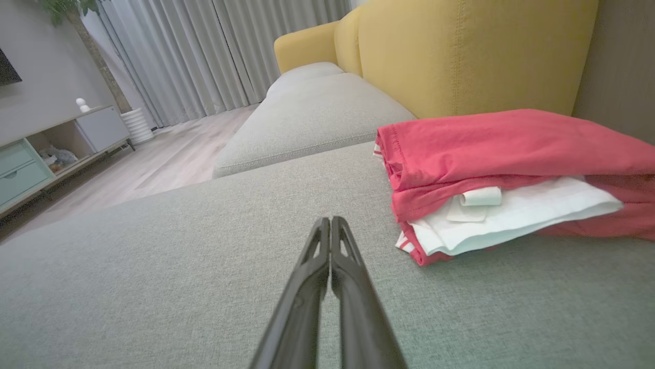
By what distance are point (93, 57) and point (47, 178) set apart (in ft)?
5.096

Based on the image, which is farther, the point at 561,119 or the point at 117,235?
the point at 117,235

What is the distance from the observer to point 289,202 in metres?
0.293

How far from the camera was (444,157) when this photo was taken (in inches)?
8.11

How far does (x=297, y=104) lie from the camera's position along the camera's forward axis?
85.4 cm

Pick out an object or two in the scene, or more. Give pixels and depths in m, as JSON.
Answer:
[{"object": "low cabinet", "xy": [51, 148], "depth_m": 1.982}]

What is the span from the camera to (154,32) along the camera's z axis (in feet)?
9.683

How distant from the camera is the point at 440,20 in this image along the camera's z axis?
1.601 feet

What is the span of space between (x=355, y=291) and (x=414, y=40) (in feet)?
2.392

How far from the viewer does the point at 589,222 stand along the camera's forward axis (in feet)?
0.539

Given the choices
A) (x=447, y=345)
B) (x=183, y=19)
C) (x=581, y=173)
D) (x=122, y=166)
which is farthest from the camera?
(x=183, y=19)

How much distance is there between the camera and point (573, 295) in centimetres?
15.2

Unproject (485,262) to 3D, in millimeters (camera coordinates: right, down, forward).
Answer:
(115, 42, 182)

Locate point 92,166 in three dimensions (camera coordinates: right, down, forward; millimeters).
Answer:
(-2384, -384, 2473)

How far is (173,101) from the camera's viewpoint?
3.363 meters

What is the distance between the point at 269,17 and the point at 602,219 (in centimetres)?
369.6

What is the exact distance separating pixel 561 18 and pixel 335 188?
54.4cm

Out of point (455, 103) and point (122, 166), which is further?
point (122, 166)
